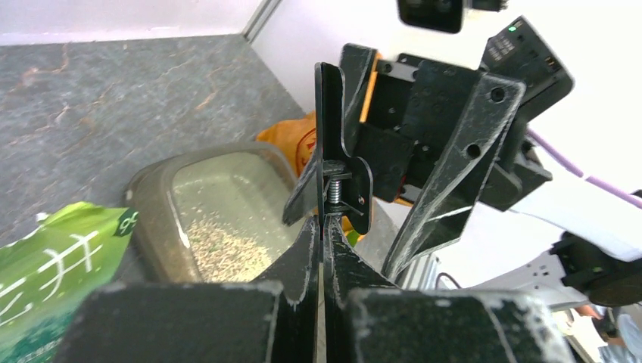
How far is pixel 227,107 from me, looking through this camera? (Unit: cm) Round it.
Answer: About 67 cm.
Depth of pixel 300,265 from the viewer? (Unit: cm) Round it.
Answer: 9 cm, roughly.
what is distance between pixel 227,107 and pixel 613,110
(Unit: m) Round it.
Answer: I get 0.74 m.
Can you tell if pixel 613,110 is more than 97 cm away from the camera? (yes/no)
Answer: No.
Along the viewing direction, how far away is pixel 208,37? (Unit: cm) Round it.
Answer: It's 74 cm away.
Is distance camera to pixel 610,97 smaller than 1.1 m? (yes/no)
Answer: Yes.
